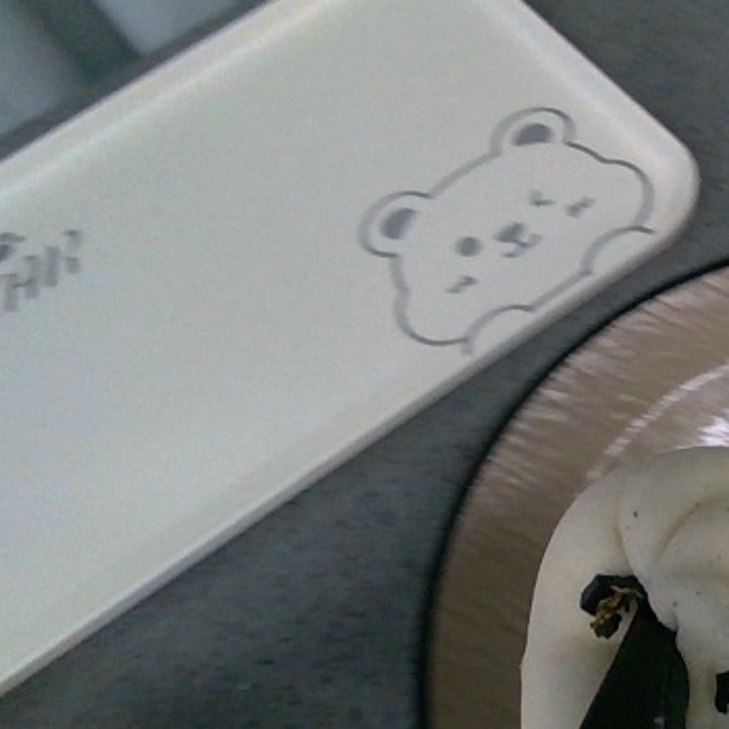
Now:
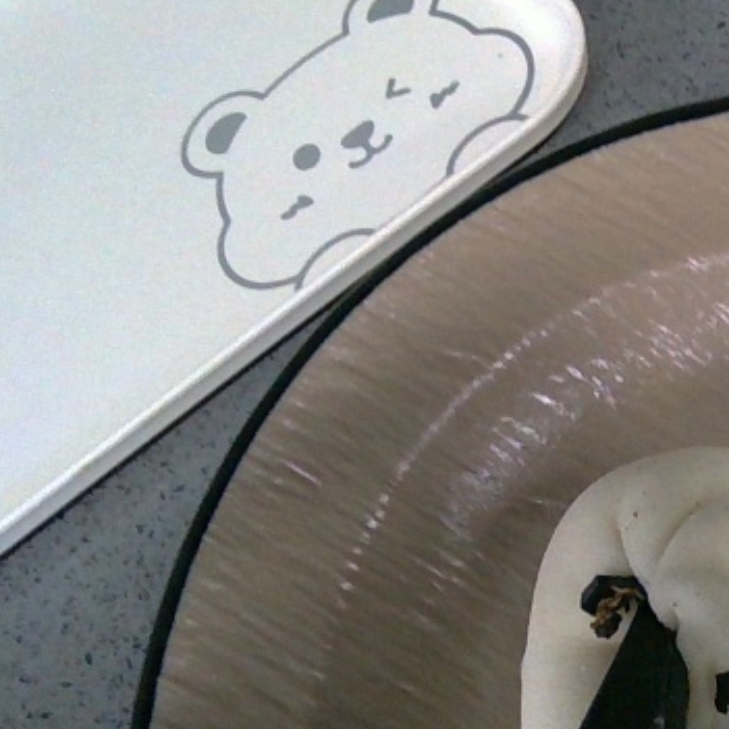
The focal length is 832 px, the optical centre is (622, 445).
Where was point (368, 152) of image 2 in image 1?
[519, 246]
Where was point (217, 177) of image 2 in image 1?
[393, 257]
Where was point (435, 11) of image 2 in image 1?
[568, 142]
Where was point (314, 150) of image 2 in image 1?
[474, 242]
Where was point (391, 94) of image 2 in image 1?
[537, 203]
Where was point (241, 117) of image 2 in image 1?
[412, 212]
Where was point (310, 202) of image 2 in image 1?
[473, 282]
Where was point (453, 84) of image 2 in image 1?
[586, 199]
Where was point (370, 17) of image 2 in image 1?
[515, 143]
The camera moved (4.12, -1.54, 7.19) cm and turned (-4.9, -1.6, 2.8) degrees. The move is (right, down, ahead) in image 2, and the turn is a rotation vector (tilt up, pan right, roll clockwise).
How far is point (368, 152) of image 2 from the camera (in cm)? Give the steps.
In image 1: (519, 246)
Lens distortion: small
Corrected for the turn = (519, 246) rotated by (4.9, 1.6, -2.8) degrees = (529, 175)
Shift in x = 529 - 368 = 161 px
Pixels from centre = 529 - 622 = -93 px
Depth = (focal length × move right - pixels from centre × move ahead) / shift = (832 × 4.12 - (-93) × 7.19) / 161 = (3427.84 - (-668.67)) / 161 = 4096.51 / 161 = 25.4 cm
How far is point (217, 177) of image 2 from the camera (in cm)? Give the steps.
In image 1: (393, 257)
Lens distortion: small
Corrected for the turn = (393, 257) rotated by (4.9, 1.6, -2.8) degrees = (402, 193)
Shift in x = 402 - 217 = 185 px
Pixels from centre = 402 - 622 = -220 px
Depth = (focal length × move right - pixels from centre × move ahead) / shift = (832 × 4.12 - (-220) × 7.19) / 185 = (3427.84 - (-1581.8)) / 185 = 5009.64 / 185 = 27.1 cm
